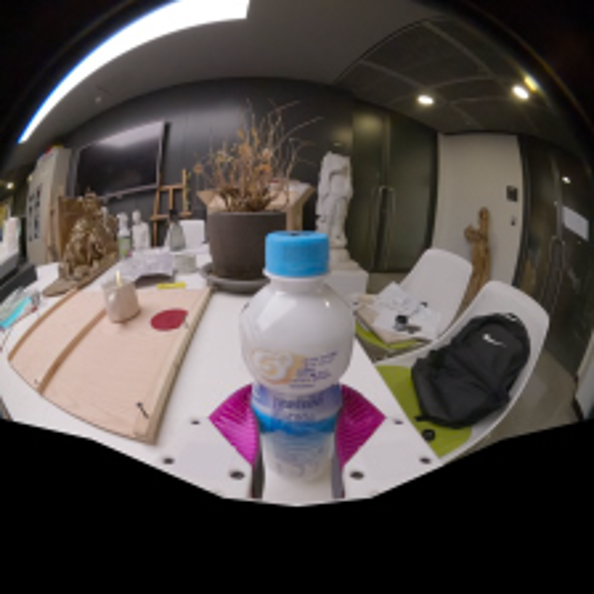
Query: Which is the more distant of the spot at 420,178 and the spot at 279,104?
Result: The spot at 420,178
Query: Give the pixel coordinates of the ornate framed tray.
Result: I'd need a view that shows the ornate framed tray, and this one doesn't.
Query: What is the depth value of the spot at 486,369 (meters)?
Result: 0.48 m
